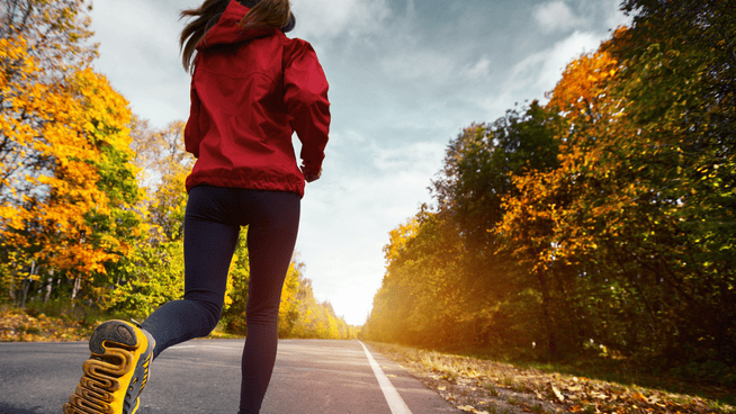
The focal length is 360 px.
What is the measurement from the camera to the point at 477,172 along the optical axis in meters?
14.8

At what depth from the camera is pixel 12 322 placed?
10031mm

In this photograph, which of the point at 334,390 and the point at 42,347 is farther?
the point at 42,347

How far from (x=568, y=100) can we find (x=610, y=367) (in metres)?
8.85

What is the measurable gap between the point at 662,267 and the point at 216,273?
1185 centimetres

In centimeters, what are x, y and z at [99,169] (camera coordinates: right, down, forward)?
(-987, -139, 1329)

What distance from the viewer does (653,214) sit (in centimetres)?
828

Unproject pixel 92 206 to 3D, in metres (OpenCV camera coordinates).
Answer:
(-8.88, -0.02, 11.66)

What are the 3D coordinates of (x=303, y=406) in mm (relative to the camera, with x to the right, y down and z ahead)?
(-505, 1559, 2822)

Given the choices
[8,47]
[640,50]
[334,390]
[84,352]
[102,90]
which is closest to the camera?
[334,390]

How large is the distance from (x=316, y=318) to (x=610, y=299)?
5827 cm

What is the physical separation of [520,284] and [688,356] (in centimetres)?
614

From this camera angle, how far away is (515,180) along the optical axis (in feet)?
39.7

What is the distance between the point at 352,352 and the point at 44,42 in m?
12.0

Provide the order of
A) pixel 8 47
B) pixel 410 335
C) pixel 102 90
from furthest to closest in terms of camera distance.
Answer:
pixel 410 335, pixel 102 90, pixel 8 47

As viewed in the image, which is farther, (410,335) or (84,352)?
(410,335)

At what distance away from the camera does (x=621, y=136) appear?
7.20 meters

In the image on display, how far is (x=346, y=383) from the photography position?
417 centimetres

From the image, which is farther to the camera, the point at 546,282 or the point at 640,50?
the point at 546,282

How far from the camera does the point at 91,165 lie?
1231cm

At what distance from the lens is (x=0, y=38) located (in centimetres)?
858

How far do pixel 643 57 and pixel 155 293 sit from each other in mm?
15721

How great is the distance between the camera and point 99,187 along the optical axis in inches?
528
